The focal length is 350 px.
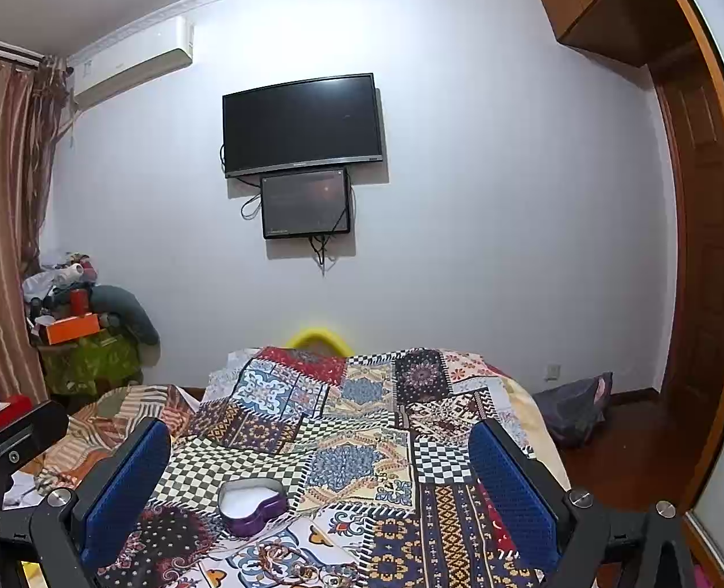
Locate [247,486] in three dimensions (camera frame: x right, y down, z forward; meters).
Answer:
(-0.164, 0.284, 0.447)

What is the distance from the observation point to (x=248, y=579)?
0.25m

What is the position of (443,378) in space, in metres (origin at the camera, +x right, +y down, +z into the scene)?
(0.213, 0.214, 0.878)

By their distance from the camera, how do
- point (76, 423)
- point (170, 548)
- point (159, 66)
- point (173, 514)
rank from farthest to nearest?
point (159, 66), point (76, 423), point (173, 514), point (170, 548)

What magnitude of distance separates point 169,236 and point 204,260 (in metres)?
0.25

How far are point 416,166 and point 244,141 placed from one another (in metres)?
0.79

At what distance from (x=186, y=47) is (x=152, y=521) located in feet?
6.71

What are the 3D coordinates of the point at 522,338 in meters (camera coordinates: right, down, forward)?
(0.796, 0.204, 1.618)

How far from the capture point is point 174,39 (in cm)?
132.0

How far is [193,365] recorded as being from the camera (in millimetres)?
1720

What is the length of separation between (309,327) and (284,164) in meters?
0.77

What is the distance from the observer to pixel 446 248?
157.2 cm

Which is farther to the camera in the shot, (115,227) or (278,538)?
(115,227)

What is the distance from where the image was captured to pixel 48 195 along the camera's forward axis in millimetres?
1559

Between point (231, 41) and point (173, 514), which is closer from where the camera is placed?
point (173, 514)

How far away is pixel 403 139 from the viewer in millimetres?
1503

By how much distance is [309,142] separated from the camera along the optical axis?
4.783ft

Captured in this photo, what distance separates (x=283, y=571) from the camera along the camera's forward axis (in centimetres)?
27.3

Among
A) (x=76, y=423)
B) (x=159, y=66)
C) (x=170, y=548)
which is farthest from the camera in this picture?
(x=159, y=66)

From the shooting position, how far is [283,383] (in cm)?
82.1

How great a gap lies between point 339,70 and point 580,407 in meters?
1.90

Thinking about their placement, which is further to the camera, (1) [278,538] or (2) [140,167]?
(2) [140,167]

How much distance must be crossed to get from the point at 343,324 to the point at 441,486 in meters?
1.23
